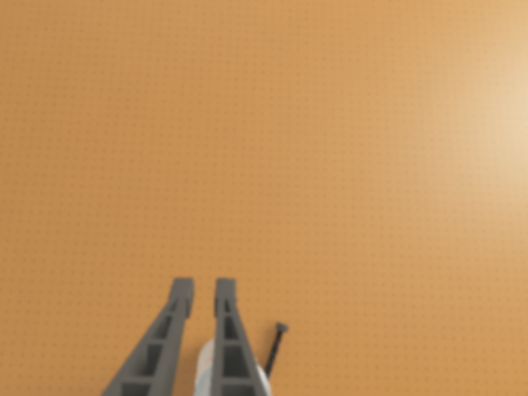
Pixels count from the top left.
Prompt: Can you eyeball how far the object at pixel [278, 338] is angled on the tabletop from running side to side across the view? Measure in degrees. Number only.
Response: 71

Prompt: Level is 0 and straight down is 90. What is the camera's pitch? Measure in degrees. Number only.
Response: 78

